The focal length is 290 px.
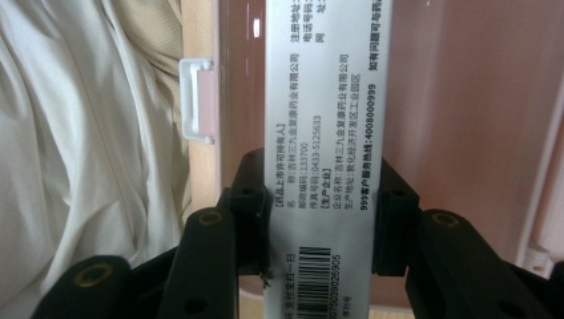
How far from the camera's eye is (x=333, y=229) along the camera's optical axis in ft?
0.264

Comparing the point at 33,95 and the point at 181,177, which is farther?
the point at 181,177

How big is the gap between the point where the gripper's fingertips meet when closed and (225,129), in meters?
0.055

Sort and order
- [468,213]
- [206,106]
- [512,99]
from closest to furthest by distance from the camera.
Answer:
[206,106] < [512,99] < [468,213]

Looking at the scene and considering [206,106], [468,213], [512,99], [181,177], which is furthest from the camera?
[181,177]

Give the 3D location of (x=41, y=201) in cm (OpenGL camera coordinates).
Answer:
(-20.3, -3.6, -24.3)

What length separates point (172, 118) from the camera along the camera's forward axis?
0.303 meters

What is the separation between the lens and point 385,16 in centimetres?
6.9

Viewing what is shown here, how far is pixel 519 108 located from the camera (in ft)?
0.756

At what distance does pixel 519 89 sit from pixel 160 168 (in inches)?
13.01

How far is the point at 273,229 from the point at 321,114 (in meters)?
0.034

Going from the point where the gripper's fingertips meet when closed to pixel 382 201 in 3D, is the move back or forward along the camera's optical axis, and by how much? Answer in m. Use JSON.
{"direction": "back", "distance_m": 0.034}

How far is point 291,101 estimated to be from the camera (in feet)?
0.244

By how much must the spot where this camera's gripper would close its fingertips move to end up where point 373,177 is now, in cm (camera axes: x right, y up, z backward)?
(1.6, 0.2, 3.5)

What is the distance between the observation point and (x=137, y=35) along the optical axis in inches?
10.62

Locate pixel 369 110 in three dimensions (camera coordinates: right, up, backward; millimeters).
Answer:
(22, 12, -74)

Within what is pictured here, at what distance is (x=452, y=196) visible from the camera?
0.871 ft

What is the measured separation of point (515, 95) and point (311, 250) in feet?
0.798

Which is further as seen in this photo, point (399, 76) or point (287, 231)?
point (399, 76)

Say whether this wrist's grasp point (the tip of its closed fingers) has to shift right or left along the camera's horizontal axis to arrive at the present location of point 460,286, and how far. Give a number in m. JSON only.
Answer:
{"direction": "right", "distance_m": 0.024}

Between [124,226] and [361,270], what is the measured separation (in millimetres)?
279

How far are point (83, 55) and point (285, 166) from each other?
0.259 m

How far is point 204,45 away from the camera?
259 mm

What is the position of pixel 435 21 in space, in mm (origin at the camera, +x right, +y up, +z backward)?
(122, 109, -228)

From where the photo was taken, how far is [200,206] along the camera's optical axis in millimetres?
295

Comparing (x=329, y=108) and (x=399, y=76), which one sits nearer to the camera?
(x=329, y=108)

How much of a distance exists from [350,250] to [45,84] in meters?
0.274
